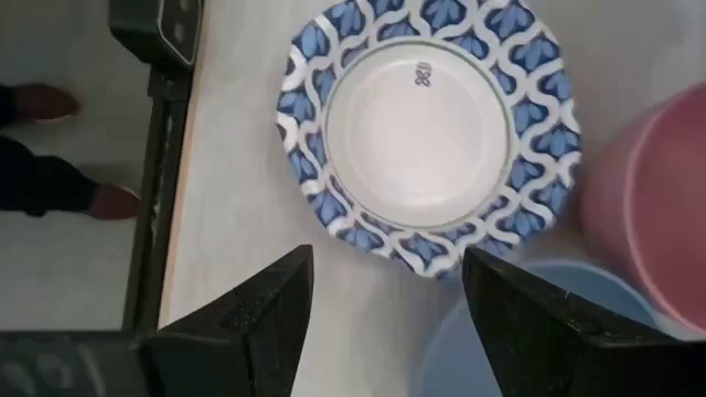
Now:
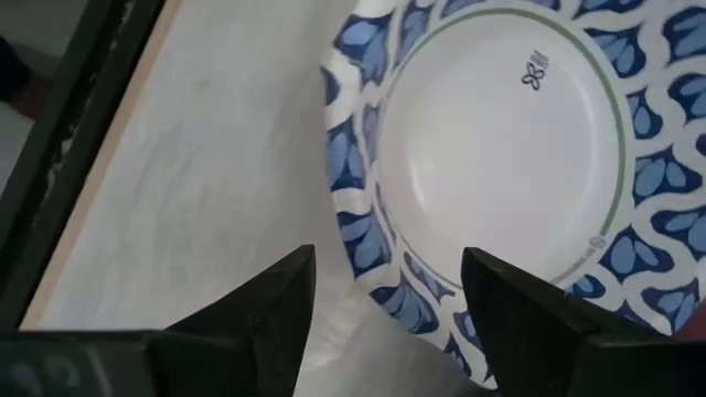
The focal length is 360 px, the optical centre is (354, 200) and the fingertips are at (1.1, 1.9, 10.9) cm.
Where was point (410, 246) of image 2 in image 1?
[366, 208]
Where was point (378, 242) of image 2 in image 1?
[334, 205]
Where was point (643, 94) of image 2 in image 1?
[497, 66]
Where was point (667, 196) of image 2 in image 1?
[534, 126]
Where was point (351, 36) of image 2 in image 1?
[284, 102]
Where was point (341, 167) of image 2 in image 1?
[300, 171]
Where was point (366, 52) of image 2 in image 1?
[295, 107]
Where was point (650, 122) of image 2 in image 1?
[509, 82]
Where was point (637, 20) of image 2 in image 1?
[468, 25]
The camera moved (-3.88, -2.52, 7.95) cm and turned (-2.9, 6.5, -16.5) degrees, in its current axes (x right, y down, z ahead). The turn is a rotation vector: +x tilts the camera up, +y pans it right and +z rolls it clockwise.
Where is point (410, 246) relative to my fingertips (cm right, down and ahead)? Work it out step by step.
In image 1: (366, 208)
Lens distortion: small
With the camera's turn undone = (366, 208) rotated by (2.9, -6.5, 16.5) degrees = (325, 187)
Disparity in x = 325 - 410 = -85 px
Pixels from centre = 325 - 354 = -29 px
Depth = (focal length * move right - pixels from centre * move ahead) / disparity = (360 * (-3.88) - (-29) * 7.95) / (-85) = (-1396.8 - (-230.55)) / (-85) = -1166.25 / (-85) = 13.7 cm
Right of the camera = (x - centre x) * depth / focal length = (410 - 354) * 13.7 / 360 = 2.1 cm
Down from the camera = (y - centre y) * depth / focal length = (246 - 200) * 13.7 / 360 = 1.8 cm
From the fingertips = (right, down, depth) - fingertips = (2.1, 1.8, 13.7) - (1.1, 1.9, 10.9) = (1.0, -0.1, 2.8) cm
Between the fingers? no
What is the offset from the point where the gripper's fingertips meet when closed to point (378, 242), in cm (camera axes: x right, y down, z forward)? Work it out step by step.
In image 1: (334, 205)
Lens distortion: small
With the camera's turn undone = (334, 205) rotated by (2.9, -6.5, 16.5) degrees = (295, 175)
Disparity in x = 295 - 378 = -83 px
Pixels from centre = 295 - 354 = -59 px
Depth = (focal length * move right - pixels from centre * move ahead) / disparity = (360 * (-3.88) - (-59) * 7.95) / (-83) = (-1396.8 - (-469.05)) / (-83) = -927.75 / (-83) = 11.2 cm
Right of the camera = (x - centre x) * depth / focal length = (378 - 354) * 11.2 / 360 = 0.7 cm
Down from the camera = (y - centre y) * depth / focal length = (242 - 200) * 11.2 / 360 = 1.3 cm
From the fingertips = (right, down, depth) - fingertips = (0.7, 1.3, 11.2) - (1.1, 1.9, 10.9) = (-0.4, -0.6, 0.3) cm
Between the fingers? yes
